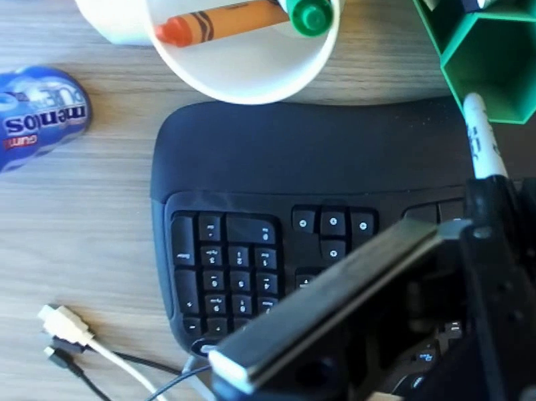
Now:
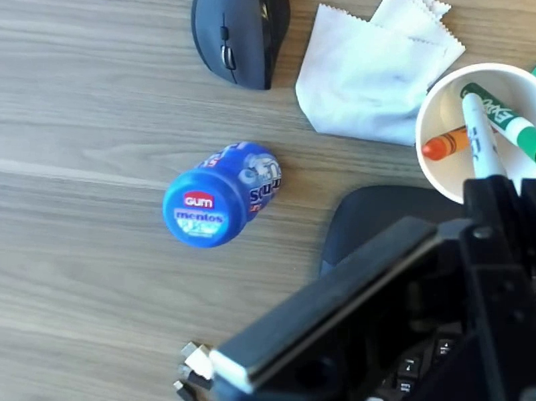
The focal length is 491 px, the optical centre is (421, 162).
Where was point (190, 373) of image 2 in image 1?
[53, 338]
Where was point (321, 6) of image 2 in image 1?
out of view
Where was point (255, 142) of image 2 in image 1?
[45, 65]
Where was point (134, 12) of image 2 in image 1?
out of view
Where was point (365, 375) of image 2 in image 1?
on the gripper
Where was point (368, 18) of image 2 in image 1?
out of view
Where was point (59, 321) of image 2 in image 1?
out of view
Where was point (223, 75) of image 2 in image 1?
out of view
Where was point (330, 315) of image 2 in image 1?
on the gripper
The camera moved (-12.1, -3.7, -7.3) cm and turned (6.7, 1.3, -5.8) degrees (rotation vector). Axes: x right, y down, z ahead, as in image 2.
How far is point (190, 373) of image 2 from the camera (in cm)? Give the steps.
Match in image 1: (53, 338)
Lens distortion: small
Corrected for the turn = (53, 338) rotated by (-6.7, -1.3, 5.8) degrees = (-3, 368)
Shift in x = -3 - 190 = -193 px
Pixels from centre = -3 - 421 = -424 px
Depth = (focal length * move right - pixels from centre * move ahead) / shift = (491 * (-12.1) - (-424) * (-7.3)) / (-193) = (-5941.1 - 3095.2) / (-193) = -9036.3 / (-193) = 46.8 cm
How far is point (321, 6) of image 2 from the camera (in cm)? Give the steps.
Match in image 1: out of view, so can't triangulate
Depth by eye ≈ 38.0 cm
